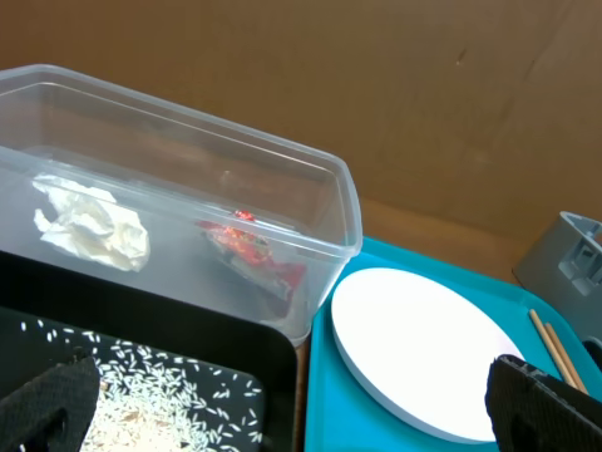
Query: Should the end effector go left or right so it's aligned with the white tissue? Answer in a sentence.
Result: Measured against the claw, the white tissue lies left.
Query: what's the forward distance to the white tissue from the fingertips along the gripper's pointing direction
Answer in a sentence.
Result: The white tissue lies ahead of the gripper tips, along the gripper axis, by 0.174 metres.
